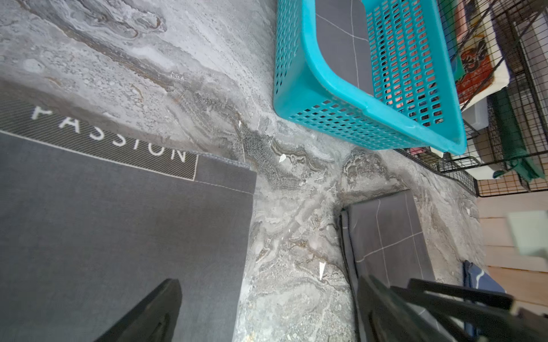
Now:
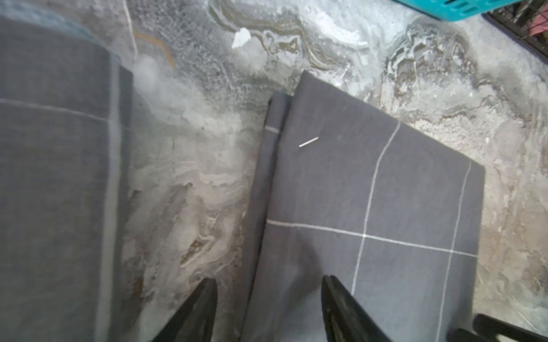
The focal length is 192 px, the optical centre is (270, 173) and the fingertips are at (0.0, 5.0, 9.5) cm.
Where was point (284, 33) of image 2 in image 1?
[299, 155]
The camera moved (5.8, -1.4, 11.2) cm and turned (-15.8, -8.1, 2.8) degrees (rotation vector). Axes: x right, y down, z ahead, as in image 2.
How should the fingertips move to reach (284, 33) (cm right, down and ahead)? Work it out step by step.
Same point in image 1: (299, 155)
Lens distortion: small
With the camera's turn undone = (299, 155) rotated by (15.8, 8.1, -2.8) degrees = (328, 95)
Shift in y = 95 - 33 = 62 px
Pixels from centre = 95 - 173 = -78 px
Depth = (focal length * move down - pixels from centre * move ahead) / shift = (192 * (-1.4) - (-78) * 11.2) / 62 = (-268.8 - (-873.6)) / 62 = 604.8 / 62 = 9.8 cm
Right of the camera: about 0.7 cm
Down from the camera: about -6.7 cm
Offset = (right, down, depth) - fingertips = (0.7, -6.7, 9.8) - (0.0, 5.0, 9.5) = (0.7, -11.7, 0.3) cm
If I closed now, would that point be between the fingertips? no
